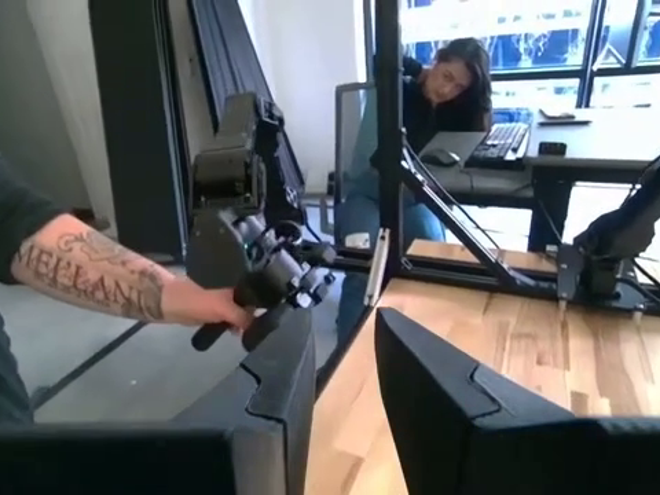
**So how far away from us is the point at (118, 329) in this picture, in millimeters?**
2316 mm.

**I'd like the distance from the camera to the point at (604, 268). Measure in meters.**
0.756 m.

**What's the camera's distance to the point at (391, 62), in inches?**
28.8 in.

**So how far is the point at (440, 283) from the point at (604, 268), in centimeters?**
27.3 cm.

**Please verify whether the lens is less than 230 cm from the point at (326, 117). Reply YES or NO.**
NO.

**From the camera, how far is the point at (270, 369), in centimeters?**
7.2 cm.

